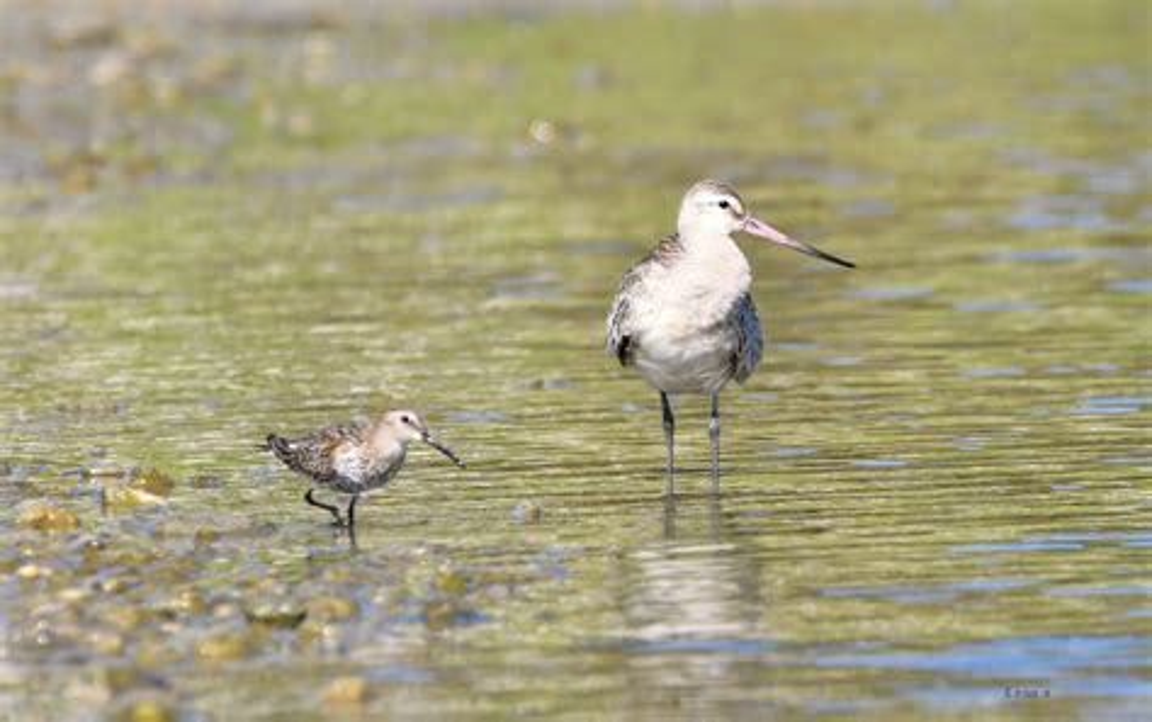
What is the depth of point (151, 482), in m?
12.61
